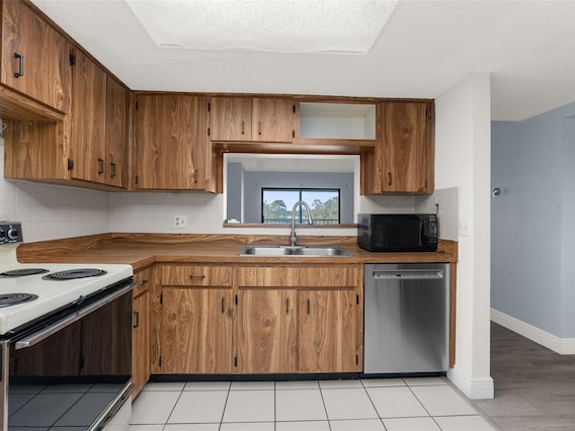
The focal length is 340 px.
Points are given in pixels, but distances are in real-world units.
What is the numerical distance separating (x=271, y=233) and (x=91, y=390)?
1746 millimetres

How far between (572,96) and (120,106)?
11.4ft

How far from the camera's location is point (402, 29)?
1682mm

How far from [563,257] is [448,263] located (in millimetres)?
1381

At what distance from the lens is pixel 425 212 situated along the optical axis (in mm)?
2816

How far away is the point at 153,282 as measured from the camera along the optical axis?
2.23 m

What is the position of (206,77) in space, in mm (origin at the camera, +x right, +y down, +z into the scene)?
(-550, -936, 2279)

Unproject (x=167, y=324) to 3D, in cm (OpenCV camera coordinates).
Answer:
(-80, 73, 225)

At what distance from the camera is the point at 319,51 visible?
1.89 meters

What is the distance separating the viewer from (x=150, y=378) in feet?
7.57

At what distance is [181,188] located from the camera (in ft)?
8.51

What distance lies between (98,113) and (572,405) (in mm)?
3456

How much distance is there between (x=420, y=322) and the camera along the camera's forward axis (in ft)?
7.52

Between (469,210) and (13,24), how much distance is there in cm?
259

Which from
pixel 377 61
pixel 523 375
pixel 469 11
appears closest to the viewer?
pixel 469 11

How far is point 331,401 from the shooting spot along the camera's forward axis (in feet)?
6.79

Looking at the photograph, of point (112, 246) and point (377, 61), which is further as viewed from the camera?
point (112, 246)

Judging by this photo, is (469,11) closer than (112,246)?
Yes

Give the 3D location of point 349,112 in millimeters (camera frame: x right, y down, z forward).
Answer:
(519, -854, 2777)

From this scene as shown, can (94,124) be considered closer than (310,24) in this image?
No

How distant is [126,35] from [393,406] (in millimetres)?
2593

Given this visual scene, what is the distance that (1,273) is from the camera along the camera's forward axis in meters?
1.61

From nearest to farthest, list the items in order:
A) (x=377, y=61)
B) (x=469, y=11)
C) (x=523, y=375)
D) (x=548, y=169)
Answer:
(x=469, y=11) < (x=377, y=61) < (x=523, y=375) < (x=548, y=169)
